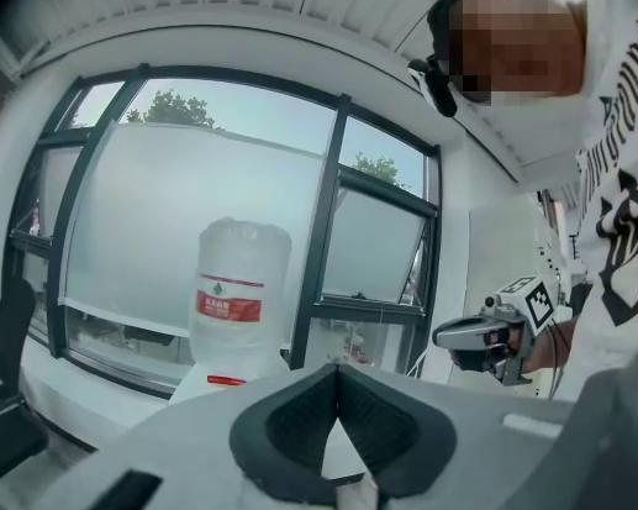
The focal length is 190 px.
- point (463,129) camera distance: 46.8 in
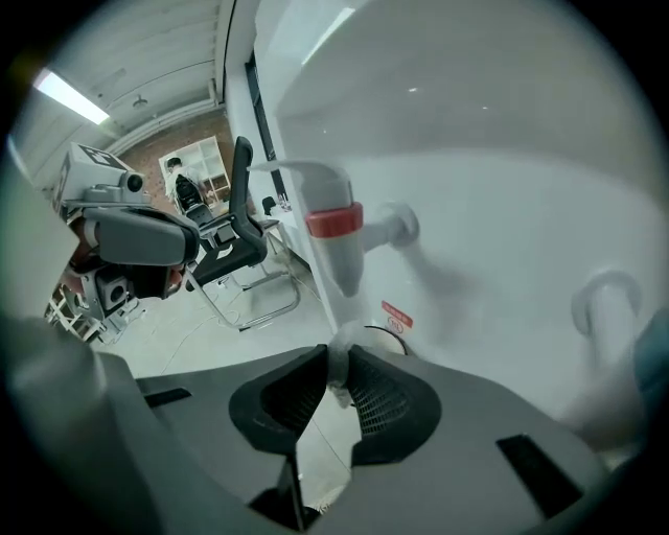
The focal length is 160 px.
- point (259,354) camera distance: 29.4 in
